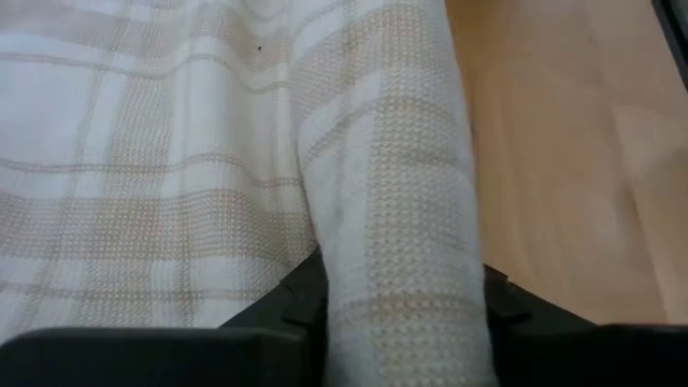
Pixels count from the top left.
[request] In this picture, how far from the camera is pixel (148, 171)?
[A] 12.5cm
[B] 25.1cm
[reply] A
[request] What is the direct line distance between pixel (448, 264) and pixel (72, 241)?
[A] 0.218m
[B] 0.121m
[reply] B
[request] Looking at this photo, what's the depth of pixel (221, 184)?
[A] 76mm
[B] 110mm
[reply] B
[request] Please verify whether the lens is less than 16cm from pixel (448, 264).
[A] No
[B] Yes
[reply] B
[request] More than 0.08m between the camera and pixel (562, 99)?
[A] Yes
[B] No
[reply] A
